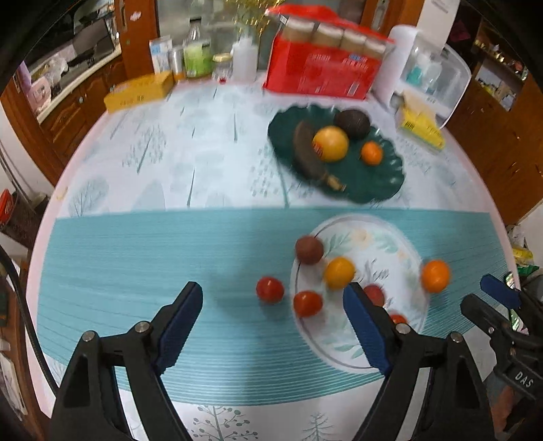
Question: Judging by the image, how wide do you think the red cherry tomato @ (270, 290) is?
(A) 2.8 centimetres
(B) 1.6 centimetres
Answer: (A) 2.8 centimetres

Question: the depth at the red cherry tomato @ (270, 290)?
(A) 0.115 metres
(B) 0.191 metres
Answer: (B) 0.191 metres

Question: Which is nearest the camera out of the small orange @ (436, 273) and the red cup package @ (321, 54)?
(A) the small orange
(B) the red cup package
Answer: (A) the small orange

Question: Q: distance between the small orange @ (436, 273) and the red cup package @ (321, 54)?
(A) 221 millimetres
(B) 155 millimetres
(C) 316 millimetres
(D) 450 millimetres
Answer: (D) 450 millimetres

